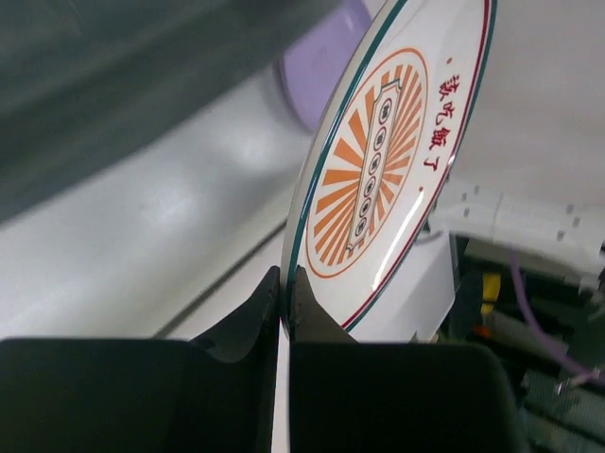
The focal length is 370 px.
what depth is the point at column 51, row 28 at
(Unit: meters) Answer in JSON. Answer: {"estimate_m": 0.283}
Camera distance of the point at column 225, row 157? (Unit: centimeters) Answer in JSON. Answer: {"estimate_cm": 42.3}
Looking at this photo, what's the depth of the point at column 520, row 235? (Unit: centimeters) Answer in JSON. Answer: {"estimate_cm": 42.4}
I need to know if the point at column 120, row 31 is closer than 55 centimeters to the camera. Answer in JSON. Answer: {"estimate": true}
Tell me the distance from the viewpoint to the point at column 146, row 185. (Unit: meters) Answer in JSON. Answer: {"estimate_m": 0.363}
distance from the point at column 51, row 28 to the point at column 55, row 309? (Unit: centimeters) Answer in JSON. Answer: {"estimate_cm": 23.1}
